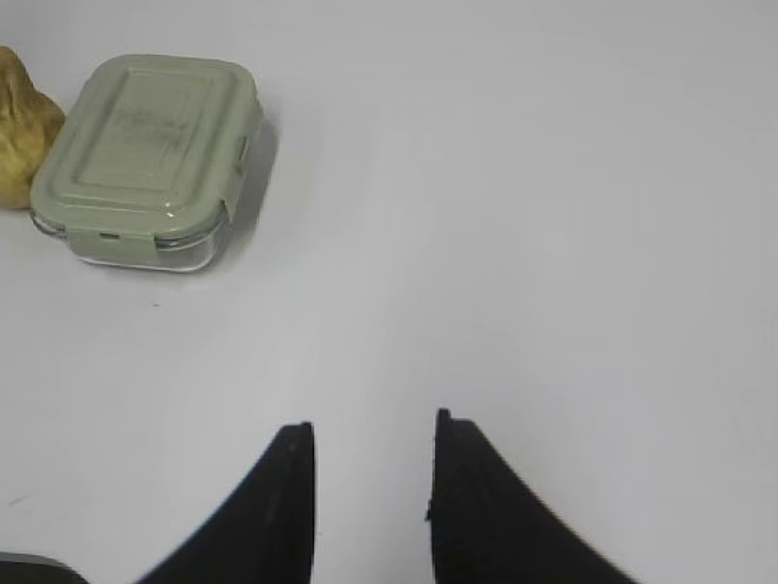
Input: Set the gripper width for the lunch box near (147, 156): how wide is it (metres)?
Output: 0.10
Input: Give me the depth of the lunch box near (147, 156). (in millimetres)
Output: 383
